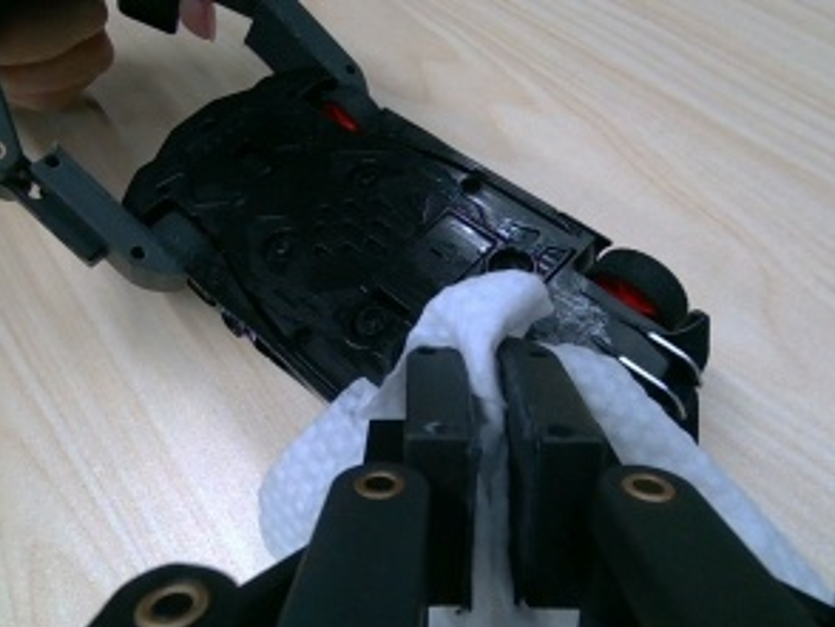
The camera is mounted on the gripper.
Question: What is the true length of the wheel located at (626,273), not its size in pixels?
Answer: 0.8 inches

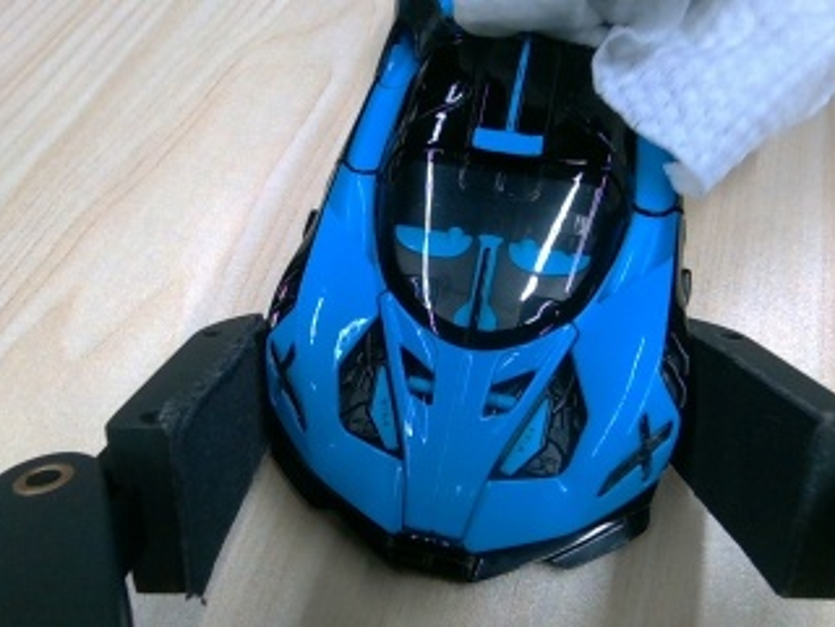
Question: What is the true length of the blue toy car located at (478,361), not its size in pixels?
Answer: 3.4 inches

